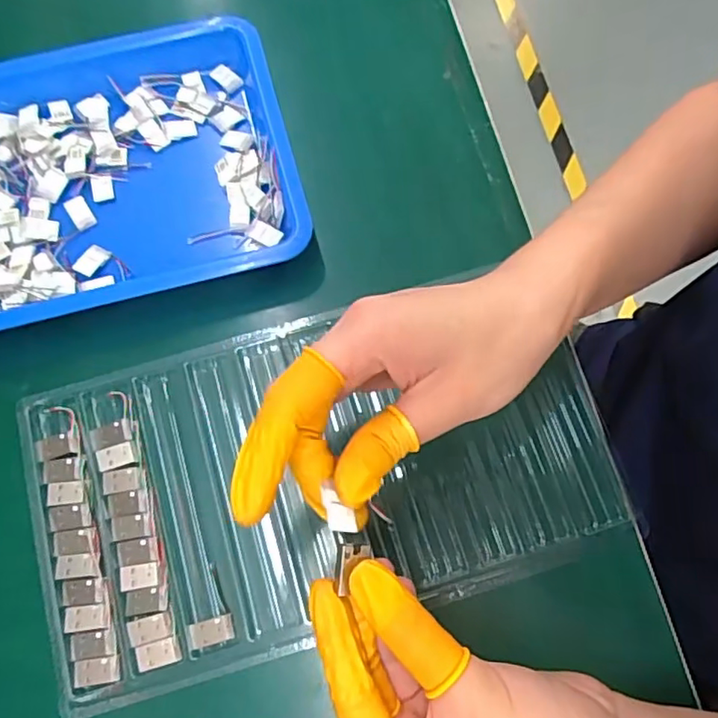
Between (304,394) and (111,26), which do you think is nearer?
(304,394)

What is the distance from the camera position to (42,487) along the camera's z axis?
29.8 cm

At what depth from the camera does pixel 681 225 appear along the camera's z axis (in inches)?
11.14

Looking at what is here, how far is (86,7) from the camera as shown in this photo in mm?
740

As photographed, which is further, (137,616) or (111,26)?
(111,26)

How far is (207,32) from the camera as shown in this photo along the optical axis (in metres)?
0.381

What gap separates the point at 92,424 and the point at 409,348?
194 millimetres

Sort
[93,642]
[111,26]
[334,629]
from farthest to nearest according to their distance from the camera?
[111,26] > [93,642] > [334,629]

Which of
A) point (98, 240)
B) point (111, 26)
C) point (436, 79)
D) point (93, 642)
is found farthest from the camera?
point (111, 26)

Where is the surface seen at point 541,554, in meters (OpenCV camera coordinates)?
(0.090, 0.097, 0.283)

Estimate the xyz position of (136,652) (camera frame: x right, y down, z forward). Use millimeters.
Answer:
(-106, 139, 267)

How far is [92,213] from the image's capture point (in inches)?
14.02

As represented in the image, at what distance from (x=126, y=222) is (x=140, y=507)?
170mm

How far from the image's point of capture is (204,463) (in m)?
0.305

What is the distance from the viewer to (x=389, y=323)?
0.206 metres

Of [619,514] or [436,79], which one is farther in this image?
[436,79]

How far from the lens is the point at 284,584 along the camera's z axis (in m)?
0.281

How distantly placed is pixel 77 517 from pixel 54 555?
0.021 meters

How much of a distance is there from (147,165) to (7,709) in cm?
30.2

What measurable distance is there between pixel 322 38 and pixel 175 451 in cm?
29.7

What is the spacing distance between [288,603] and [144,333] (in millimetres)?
167

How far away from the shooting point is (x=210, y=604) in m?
0.276

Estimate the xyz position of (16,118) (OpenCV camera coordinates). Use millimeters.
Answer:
(-208, -144, 376)
